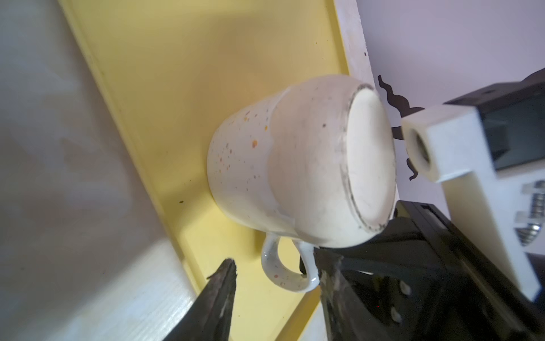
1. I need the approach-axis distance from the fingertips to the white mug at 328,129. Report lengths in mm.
11 millimetres.
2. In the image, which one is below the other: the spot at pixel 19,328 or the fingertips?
The spot at pixel 19,328.
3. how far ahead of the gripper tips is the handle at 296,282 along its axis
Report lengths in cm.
2.1 centimetres.
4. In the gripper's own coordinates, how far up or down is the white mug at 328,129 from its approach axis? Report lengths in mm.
Up by 65 millimetres.
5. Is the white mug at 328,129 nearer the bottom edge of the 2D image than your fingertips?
No.
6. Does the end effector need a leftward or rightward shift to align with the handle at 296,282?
Right.
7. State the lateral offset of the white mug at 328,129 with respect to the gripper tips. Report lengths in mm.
Right by 22 millimetres.
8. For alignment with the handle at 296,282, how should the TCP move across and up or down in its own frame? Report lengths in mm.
Right by 15 millimetres and down by 40 millimetres.
